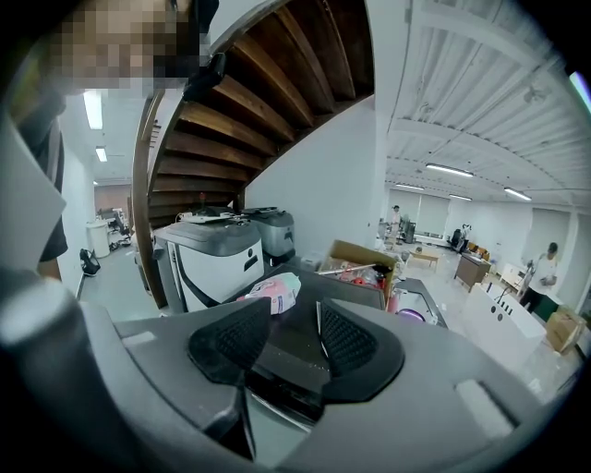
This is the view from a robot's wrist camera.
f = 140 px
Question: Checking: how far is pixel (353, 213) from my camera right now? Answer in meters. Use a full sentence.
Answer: From the viewpoint of this photo, pixel (353, 213) is 1.46 m away.

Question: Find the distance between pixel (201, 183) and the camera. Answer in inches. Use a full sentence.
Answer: Seen from the camera, pixel (201, 183) lies at a depth of 57 in.

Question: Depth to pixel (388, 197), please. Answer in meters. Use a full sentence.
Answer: The depth of pixel (388, 197) is 5.07 m.

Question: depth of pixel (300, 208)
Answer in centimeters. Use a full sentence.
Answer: The estimated depth of pixel (300, 208) from the camera is 168 cm.

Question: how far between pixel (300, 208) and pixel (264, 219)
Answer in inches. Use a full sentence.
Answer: Pixel (264, 219) lies at a distance from pixel (300, 208) of about 22 in.

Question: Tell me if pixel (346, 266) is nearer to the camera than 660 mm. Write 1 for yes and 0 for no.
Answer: 0

